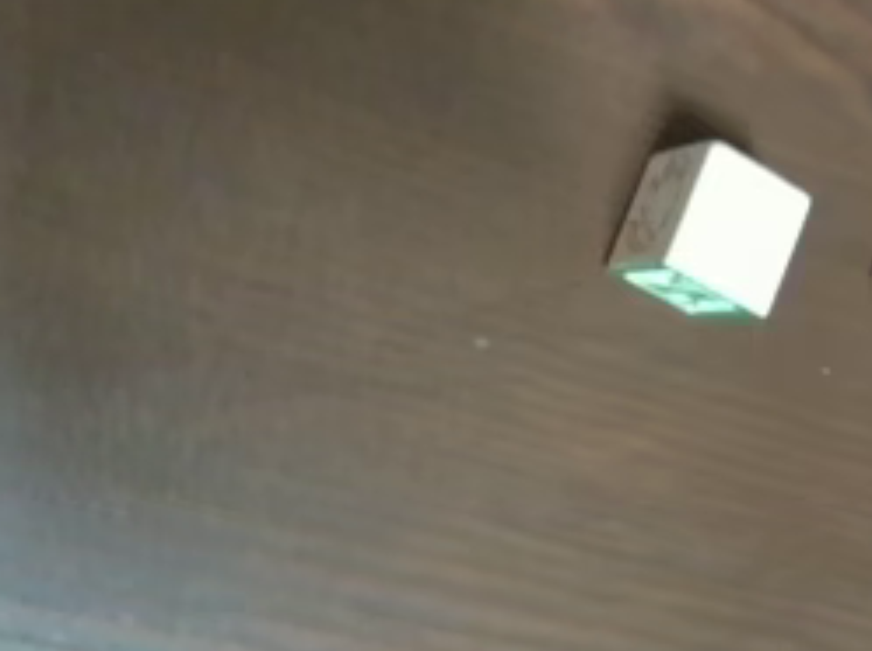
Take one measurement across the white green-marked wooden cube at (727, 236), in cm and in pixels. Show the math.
Actual span: about 3.7 cm
Endpoints: (636, 199), (785, 261)
Span in pixels = sqrt((785 - 636)^2 + (261 - 199)^2) = 161 px
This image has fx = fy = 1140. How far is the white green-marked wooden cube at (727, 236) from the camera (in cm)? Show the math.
Depth = focal length * actual span / span in pixels = 1140 * 3.7 / 161 = 26.2 cm
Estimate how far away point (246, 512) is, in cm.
25.1
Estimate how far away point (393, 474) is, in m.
0.263
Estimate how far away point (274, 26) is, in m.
0.240
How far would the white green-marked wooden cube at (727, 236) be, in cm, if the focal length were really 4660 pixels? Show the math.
Depth = focal length * actual span / span in pixels = 4660 * 3.7 / 161 = 107.1 cm
